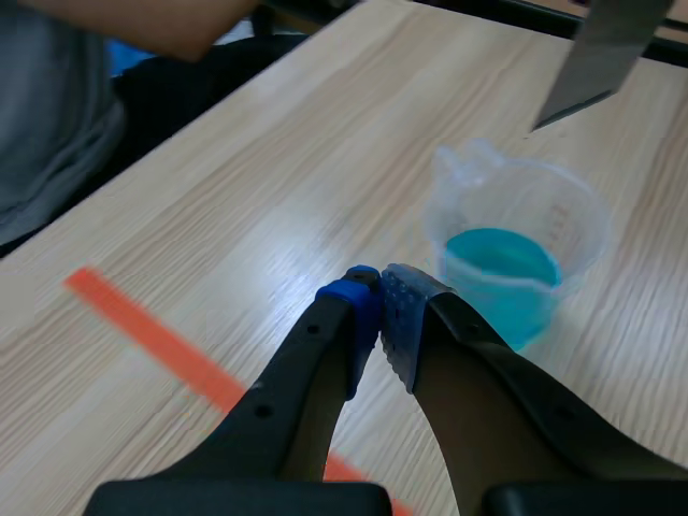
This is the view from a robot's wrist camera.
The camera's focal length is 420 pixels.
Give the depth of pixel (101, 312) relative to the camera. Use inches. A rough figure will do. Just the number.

12

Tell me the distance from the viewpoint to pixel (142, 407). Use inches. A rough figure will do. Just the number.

10

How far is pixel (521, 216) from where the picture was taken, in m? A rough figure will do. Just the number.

0.27

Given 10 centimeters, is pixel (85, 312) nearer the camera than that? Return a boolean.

False

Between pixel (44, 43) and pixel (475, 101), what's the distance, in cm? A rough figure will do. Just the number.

49

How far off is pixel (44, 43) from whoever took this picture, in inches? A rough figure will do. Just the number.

19

